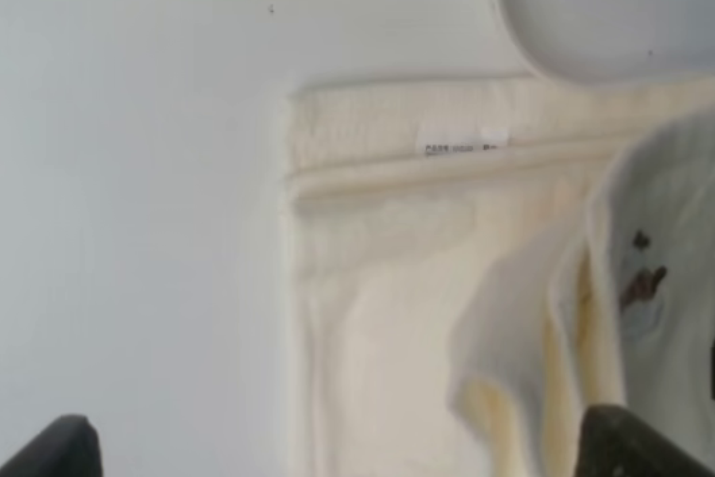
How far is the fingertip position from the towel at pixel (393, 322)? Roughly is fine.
5 inches

